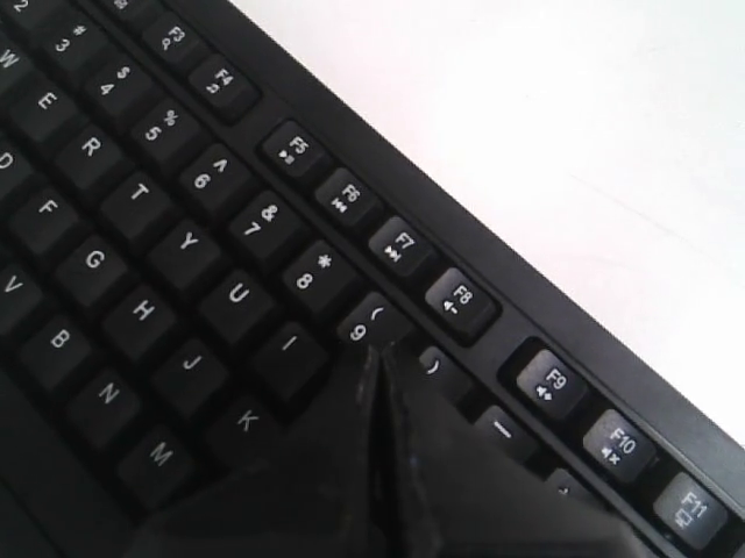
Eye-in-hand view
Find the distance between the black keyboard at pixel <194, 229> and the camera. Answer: 145mm.
